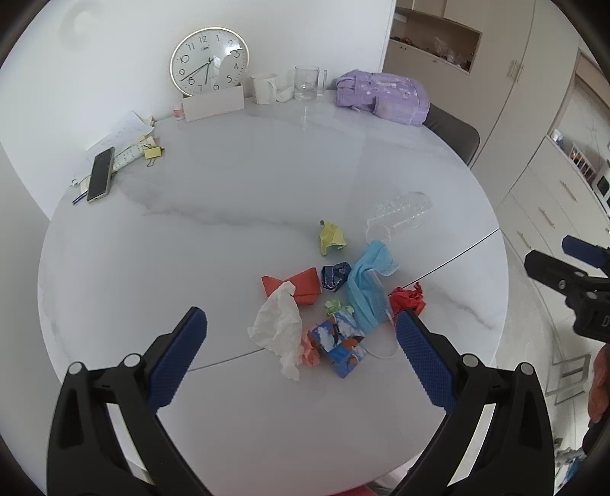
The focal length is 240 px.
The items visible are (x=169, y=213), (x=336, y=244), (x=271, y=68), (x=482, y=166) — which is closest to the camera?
(x=336, y=244)

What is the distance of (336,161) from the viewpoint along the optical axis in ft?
1.657

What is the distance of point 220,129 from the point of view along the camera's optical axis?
0.568 metres

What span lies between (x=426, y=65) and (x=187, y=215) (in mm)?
2391

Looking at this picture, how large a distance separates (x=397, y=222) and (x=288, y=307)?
277 millimetres

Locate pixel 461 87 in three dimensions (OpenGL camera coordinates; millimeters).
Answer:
(1341, 1356, -1257)

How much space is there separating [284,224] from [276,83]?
2.082 ft

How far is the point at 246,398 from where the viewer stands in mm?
244

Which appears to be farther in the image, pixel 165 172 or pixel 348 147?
pixel 348 147

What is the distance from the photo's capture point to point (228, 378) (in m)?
0.256

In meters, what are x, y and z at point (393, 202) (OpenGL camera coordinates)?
(0.187, 0.095, -0.444)

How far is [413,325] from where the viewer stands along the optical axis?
3.59 inches

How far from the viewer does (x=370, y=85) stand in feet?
2.161

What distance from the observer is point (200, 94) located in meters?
0.536

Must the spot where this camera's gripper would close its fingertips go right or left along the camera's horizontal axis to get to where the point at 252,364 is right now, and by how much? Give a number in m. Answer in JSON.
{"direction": "left", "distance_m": 0.063}

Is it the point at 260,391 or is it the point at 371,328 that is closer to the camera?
the point at 260,391

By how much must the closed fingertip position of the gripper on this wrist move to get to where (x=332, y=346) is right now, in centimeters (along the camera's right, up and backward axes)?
(3.4, -7.1, -10.8)

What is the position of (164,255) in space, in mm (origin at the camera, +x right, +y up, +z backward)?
(-228, -10, -344)

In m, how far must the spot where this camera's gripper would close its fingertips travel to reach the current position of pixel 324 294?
0.206

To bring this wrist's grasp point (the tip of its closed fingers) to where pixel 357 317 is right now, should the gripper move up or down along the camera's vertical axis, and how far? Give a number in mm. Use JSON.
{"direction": "down", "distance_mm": 56}

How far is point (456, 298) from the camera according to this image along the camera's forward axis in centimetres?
34.0

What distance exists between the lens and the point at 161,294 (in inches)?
12.12

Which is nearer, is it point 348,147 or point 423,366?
point 423,366

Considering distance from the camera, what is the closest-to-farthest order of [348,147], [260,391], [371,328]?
1. [260,391]
2. [371,328]
3. [348,147]

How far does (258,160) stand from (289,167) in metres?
0.075

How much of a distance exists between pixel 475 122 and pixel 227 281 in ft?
6.970

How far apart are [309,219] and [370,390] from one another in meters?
0.292
